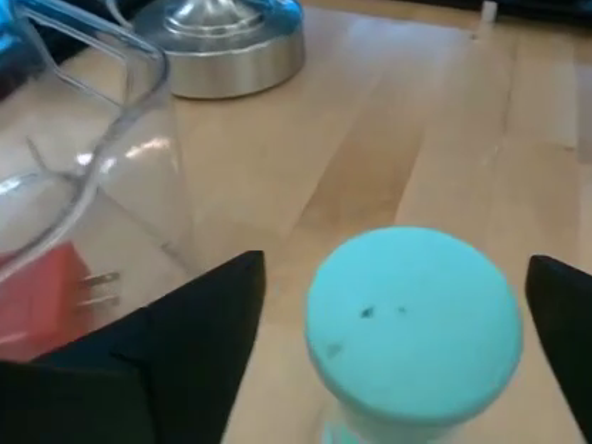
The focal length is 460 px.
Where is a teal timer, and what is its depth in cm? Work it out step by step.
Pixel: (411, 308)
Opposite edges: (306, 335), (521, 335)
Size in the image = 521 - 306 = 215 px
True size ≈ 4.1 cm
Distance from the camera = focal length × true size / size in the image = 460 × 4.1 / 215 = 8.8 cm
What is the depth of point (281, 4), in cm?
35.7
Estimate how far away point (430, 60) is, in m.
0.369
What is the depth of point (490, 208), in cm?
24.9
